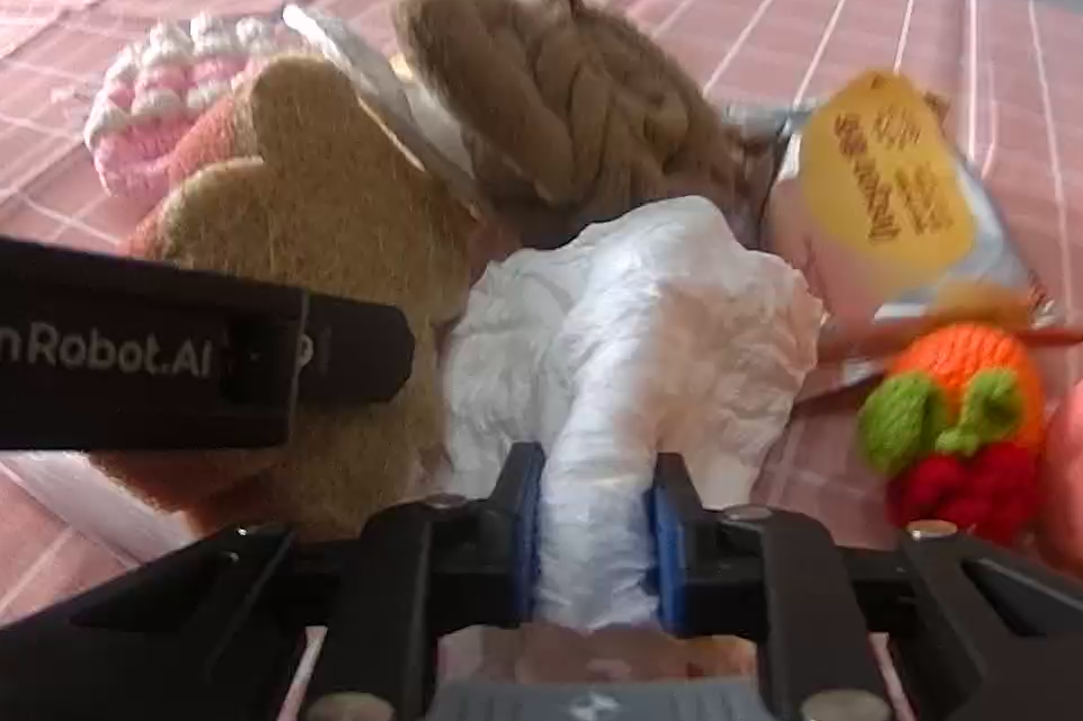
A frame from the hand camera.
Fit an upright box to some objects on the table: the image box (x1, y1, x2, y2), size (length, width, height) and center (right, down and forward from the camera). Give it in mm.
crocheted toy: [858, 323, 1044, 543], [43, 38, 45], [87, 23, 172] mm

